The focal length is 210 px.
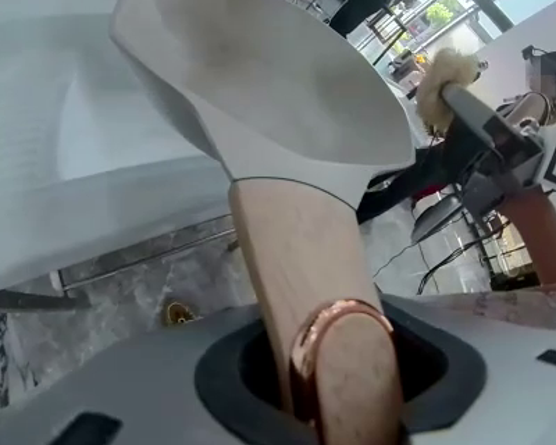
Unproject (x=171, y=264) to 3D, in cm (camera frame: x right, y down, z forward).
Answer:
(-46.2, 18.6, 92.0)

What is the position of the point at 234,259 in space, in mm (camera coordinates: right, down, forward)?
(-215, 179, 1062)

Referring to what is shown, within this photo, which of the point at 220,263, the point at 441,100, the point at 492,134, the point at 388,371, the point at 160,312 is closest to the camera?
the point at 388,371

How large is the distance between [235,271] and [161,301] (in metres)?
0.349

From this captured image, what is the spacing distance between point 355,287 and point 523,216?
257mm

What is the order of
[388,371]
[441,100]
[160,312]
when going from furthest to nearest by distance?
1. [160,312]
2. [441,100]
3. [388,371]

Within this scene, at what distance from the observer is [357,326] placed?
0.068 m

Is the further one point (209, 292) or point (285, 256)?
point (209, 292)

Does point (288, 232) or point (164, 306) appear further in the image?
point (164, 306)

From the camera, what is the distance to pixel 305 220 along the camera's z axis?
0.080m

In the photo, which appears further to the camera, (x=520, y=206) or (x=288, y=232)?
(x=520, y=206)

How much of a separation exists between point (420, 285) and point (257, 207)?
2.214 m

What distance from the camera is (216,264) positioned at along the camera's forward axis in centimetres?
101.5

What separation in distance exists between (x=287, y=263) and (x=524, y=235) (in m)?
0.295

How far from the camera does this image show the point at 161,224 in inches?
8.73

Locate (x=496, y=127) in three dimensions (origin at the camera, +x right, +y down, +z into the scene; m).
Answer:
(0.206, -0.089, 0.117)

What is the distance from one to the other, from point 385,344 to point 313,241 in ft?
0.160

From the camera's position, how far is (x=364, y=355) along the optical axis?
65 millimetres

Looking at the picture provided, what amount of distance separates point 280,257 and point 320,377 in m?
0.042

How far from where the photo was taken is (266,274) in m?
0.070

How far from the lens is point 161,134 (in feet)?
0.808

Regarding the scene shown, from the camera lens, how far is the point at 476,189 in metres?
0.165

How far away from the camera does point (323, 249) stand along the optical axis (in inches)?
3.07
